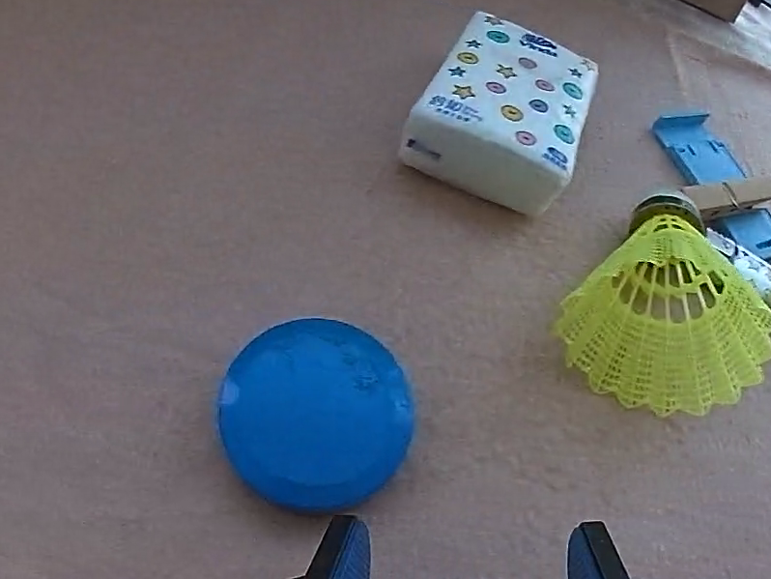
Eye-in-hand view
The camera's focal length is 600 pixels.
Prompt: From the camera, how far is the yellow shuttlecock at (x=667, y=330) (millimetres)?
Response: Estimated at 172 millimetres.

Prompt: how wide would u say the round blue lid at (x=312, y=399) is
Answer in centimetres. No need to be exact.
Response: Maybe 5 centimetres.

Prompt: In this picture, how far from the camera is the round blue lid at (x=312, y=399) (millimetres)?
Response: The camera is 142 millimetres from the round blue lid at (x=312, y=399).

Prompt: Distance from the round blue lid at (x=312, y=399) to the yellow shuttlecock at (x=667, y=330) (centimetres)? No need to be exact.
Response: Roughly 10 centimetres.

